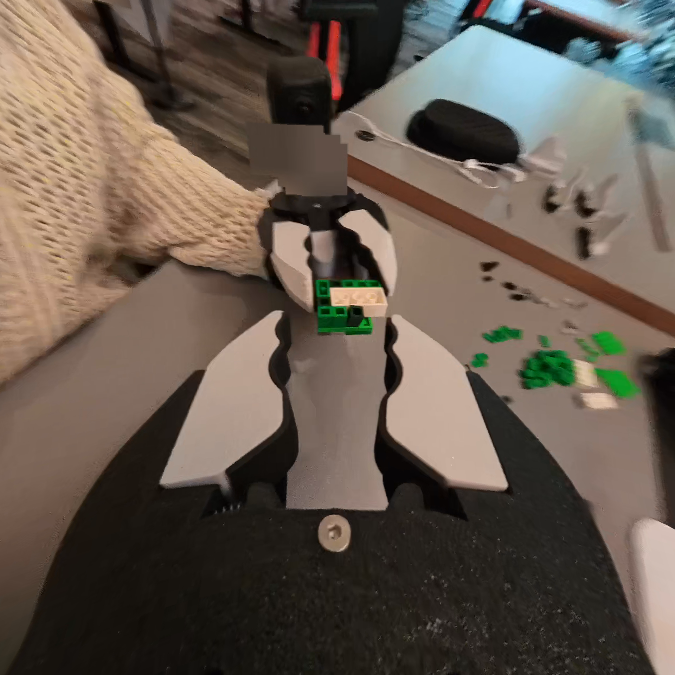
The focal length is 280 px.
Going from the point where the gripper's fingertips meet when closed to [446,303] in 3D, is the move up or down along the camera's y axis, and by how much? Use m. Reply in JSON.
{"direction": "up", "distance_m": 0.034}

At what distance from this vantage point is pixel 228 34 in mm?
2358

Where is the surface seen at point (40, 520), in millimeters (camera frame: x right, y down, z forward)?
(-200, 123, 190)

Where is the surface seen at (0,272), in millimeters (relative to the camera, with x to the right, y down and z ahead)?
(-222, -43, 187)

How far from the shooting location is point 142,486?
0.196 feet

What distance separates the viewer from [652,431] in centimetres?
32.1

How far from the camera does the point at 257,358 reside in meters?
0.096

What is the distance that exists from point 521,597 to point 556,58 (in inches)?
63.46

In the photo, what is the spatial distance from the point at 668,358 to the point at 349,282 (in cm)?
43.4

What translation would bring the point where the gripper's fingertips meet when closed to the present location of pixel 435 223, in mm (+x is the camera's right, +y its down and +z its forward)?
(152, -168, 297)

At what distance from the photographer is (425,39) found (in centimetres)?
309.7

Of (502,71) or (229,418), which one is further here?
(502,71)

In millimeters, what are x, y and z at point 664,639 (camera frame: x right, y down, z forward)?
(255, 235, 220)

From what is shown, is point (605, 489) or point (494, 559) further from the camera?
point (605, 489)

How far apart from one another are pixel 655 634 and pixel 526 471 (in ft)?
1.077

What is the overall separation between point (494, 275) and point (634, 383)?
212 mm

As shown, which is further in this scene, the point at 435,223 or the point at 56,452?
the point at 435,223

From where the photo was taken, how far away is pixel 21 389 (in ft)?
0.746

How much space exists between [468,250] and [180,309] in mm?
393

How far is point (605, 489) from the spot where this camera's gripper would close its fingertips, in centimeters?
33.3

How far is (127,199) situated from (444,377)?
1.224 ft

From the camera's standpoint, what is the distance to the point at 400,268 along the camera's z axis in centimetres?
37.7

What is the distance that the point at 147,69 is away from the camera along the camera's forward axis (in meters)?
1.831

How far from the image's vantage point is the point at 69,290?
22.1 centimetres

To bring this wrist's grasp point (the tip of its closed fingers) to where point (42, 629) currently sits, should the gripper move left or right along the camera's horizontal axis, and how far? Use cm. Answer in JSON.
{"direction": "left", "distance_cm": 4.4}

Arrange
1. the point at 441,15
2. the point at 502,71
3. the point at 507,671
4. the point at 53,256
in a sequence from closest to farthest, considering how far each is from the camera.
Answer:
the point at 507,671, the point at 53,256, the point at 502,71, the point at 441,15

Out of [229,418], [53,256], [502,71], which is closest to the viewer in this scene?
[229,418]
